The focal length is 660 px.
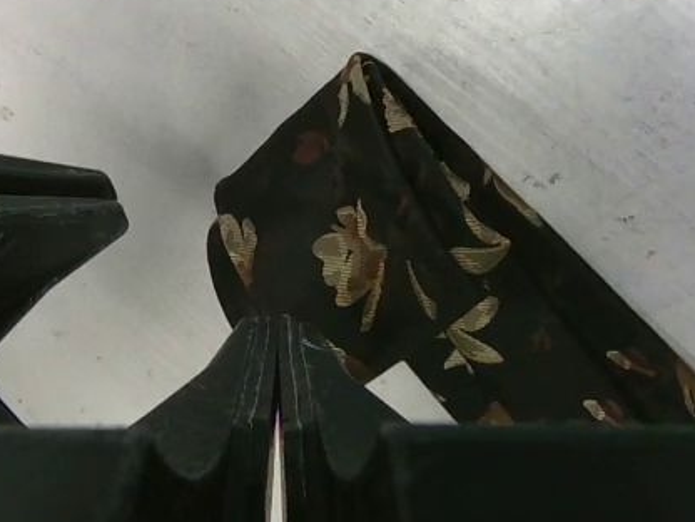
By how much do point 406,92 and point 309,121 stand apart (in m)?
0.04

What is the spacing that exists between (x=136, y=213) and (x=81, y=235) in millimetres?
94

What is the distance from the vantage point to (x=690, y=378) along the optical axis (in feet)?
0.67

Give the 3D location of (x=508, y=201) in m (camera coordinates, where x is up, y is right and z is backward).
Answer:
(0.019, 0.049, -0.207)

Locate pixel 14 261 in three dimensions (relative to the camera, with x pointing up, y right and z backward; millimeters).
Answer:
(0, -86, -162)

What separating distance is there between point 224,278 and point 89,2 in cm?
13.3

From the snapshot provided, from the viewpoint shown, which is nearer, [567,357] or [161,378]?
[567,357]

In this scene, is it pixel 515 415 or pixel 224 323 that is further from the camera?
pixel 224 323

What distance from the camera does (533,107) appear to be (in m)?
0.20

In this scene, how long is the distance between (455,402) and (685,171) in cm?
10.2

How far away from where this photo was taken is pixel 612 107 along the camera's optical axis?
192 mm

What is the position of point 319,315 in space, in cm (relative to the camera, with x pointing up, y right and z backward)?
(-1.4, -0.8, -17.8)

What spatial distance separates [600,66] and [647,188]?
3.7 cm

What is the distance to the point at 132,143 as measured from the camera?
25.5cm

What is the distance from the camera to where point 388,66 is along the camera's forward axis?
8.24 inches

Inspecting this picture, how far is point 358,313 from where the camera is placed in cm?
17.4

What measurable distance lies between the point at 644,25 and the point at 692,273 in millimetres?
72

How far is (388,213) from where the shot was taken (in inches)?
6.60

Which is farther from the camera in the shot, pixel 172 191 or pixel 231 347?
pixel 172 191

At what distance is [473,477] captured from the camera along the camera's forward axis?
0.03 metres

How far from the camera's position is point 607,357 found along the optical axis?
0.21 metres

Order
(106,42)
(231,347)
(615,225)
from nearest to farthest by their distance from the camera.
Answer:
(231,347) < (615,225) < (106,42)

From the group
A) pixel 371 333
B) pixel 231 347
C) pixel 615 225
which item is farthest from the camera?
pixel 615 225
